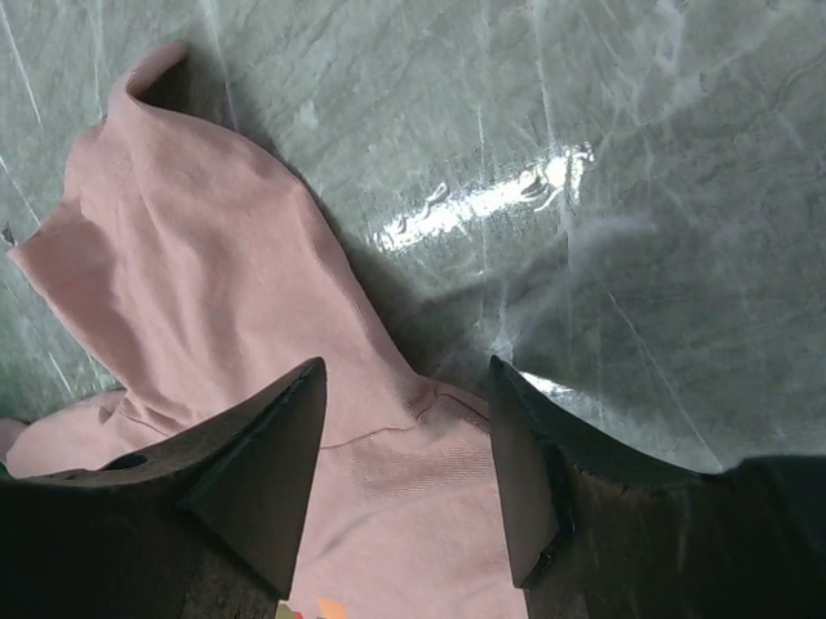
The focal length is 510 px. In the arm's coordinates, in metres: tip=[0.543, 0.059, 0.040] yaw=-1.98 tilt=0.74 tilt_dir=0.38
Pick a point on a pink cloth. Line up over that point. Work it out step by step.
Pink cloth: at (187, 261)
Spot straight below the gripper: (443, 342)
Offset right in the picture ≈ -0.104 m
Offset up in the picture ≈ 0.017 m
Picture right, in the arm's axes = (cos(yaw), sin(yaw)) = (cos(-1.98), sin(-1.98)) = (-0.398, -0.917)
Picture up, in the arm's axes = (-sin(yaw), cos(yaw)) = (0.917, -0.398)
Move = offset right · picture right + offset up · picture up = -0.104 · (-0.398, -0.917) + 0.017 · (0.917, -0.398) = (0.057, 0.089) m
Goal = tip + move = (0.543, 0.059) + (0.057, 0.089) = (0.600, 0.148) m
Distance to move = √(0.057² + 0.089²) = 0.106 m
Already lined up (within 0.02 m)? 0.106 ≥ 0.02, so no
